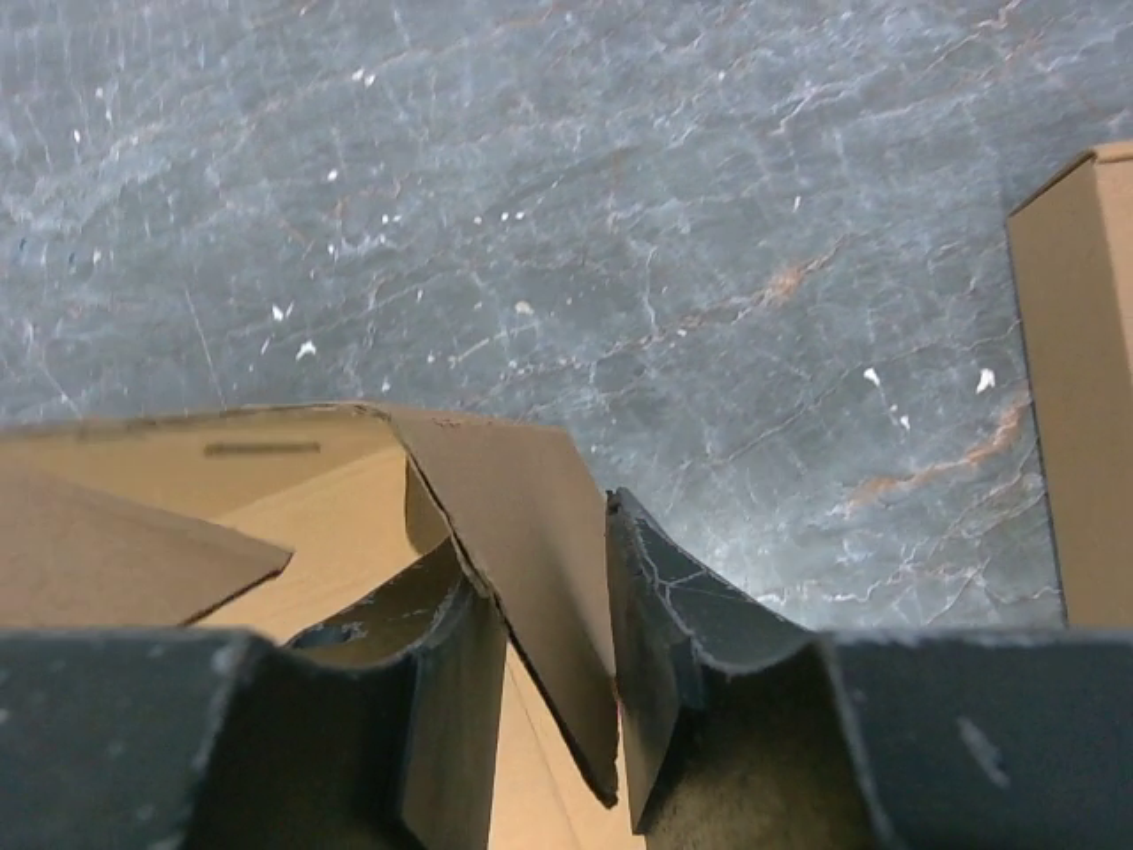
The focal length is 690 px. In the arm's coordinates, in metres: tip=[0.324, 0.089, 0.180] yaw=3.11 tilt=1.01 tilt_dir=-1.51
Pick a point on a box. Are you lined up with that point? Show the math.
Box: pixel (1071, 234)
Where the gripper would land, going straight down: (616, 505)
Offset right in the image: about 0.175 m
Offset up in the image: about 0.101 m
Image right, in the arm's axes = (cos(yaw), sin(yaw)) = (cos(3.11), sin(3.11)) = (-1.000, 0.032)
Image up, in the arm's axes = (-sin(yaw), cos(yaw)) = (-0.032, -1.000)
Move = offset right * image right + offset up * image up = 0.175 * (-1.000, 0.032) + 0.101 * (-0.032, -1.000) = (-0.178, -0.095) m
New position = tip + move = (0.324, 0.089) + (-0.178, -0.095) = (0.146, -0.006) m
Distance to move = sqrt((-0.178)^2 + (-0.095)^2) = 0.202 m
Lined up (within 0.02 m)? 0.202 >= 0.02, so no
